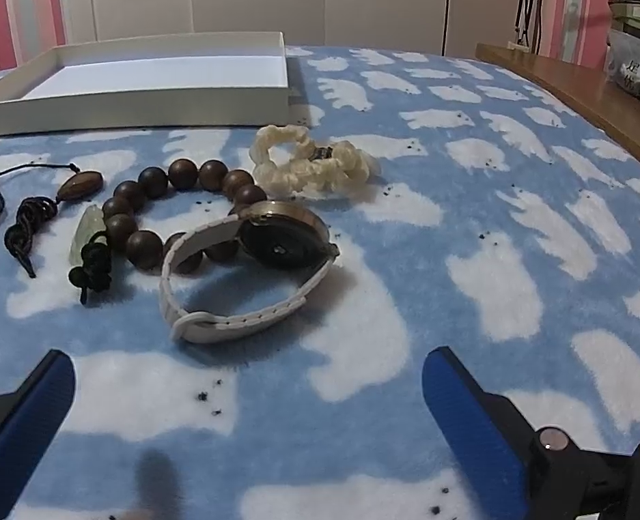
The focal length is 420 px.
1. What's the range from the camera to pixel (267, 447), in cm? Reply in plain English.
Measured from the camera, pixel (267, 447) is 13 cm away.
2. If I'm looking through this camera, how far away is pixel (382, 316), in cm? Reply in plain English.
Pixel (382, 316) sits 18 cm from the camera.
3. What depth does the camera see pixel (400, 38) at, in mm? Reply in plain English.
From where the picture was taken, pixel (400, 38) is about 1202 mm away.
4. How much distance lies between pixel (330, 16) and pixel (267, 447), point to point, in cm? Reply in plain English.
A straight line from pixel (330, 16) to pixel (267, 447) would be 129 cm long.
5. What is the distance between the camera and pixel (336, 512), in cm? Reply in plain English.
The camera sees pixel (336, 512) at a depth of 12 cm.
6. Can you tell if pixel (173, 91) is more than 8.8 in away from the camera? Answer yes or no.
yes
